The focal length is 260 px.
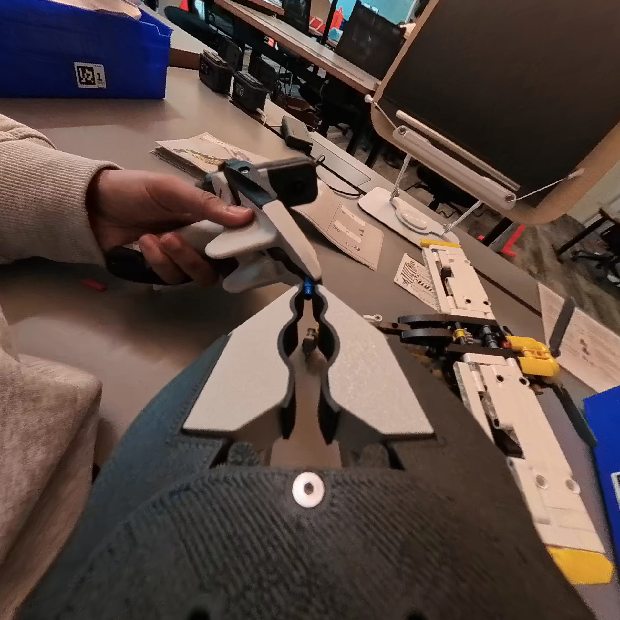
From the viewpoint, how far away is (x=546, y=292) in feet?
1.93

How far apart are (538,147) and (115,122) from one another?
0.61 m

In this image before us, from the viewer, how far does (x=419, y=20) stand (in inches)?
14.79

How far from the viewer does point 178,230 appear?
7.90 inches

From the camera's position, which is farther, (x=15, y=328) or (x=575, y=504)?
(x=15, y=328)

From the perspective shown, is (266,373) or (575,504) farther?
(575,504)

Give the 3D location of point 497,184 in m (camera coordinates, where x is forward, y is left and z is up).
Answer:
(0.381, -0.275, 0.183)

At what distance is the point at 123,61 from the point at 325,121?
5.700 ft

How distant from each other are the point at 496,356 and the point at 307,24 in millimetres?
4338

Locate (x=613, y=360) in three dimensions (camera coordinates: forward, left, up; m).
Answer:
(0.495, -0.579, -0.096)

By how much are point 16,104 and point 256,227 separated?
425 millimetres

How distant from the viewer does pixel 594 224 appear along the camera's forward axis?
319.8cm

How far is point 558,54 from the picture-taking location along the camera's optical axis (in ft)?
1.11

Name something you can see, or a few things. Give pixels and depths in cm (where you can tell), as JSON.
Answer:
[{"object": "blue pin", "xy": [308, 289]}, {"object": "open instruction booklet", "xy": [349, 228], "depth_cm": 43.4}, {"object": "blue bin", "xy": [84, 50], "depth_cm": 35.7}, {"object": "monitor stand", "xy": [402, 208], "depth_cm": 58.0}, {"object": "sticker sheet", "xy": [414, 278], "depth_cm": 42.3}]

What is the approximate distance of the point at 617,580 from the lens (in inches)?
8.93

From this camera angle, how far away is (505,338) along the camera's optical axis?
23.3cm

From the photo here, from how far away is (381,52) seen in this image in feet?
6.62

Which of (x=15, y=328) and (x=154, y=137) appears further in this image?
(x=154, y=137)
